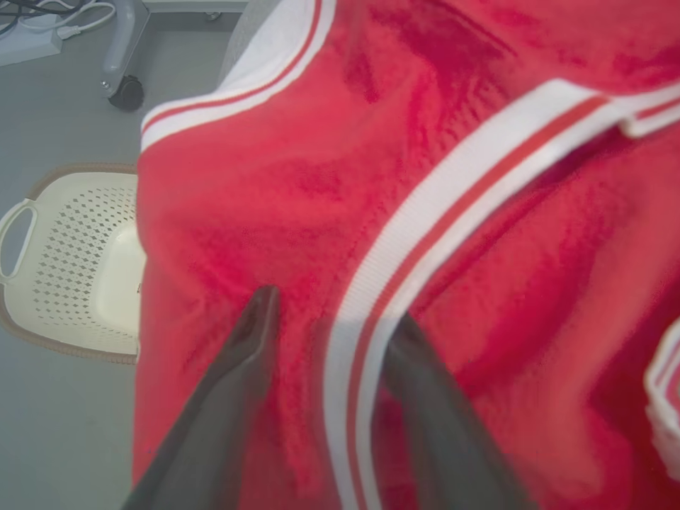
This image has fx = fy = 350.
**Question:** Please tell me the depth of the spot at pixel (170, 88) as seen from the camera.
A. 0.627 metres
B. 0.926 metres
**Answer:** A

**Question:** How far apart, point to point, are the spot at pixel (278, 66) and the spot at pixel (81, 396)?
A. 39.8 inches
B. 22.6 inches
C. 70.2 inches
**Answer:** B

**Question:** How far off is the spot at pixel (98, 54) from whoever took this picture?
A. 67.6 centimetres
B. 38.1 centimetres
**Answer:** A

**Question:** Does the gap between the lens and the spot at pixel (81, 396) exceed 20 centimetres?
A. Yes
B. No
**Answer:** A

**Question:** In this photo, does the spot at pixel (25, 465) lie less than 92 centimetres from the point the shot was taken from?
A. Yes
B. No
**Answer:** A

